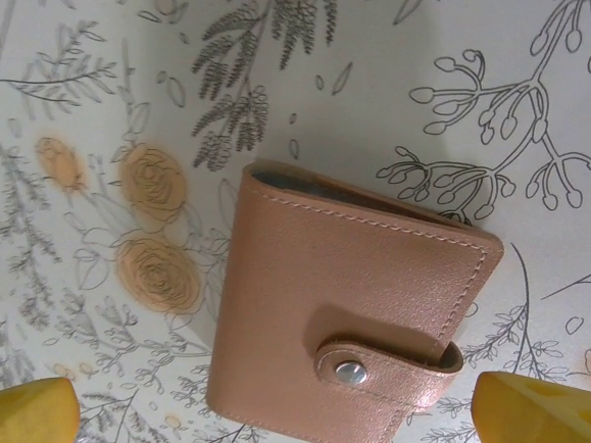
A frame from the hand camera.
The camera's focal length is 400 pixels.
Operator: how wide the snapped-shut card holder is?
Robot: My estimate is 78 mm.
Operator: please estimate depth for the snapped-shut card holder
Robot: Its depth is about 114 mm.
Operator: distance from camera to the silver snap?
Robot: 124 mm.
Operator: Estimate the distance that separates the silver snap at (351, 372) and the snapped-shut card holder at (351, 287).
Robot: Just about 29 mm.
